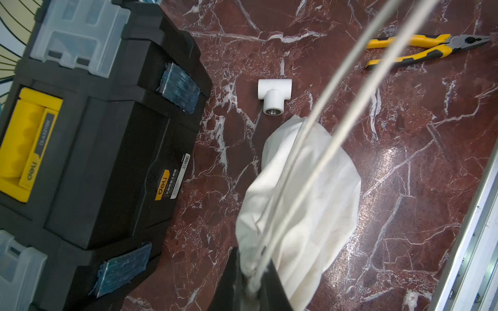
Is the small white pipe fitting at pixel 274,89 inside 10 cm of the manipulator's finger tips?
No
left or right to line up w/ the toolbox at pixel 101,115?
Should be left.
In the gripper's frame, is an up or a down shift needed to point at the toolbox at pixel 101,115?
It's up.
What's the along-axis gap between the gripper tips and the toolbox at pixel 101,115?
Approx. 132 mm.
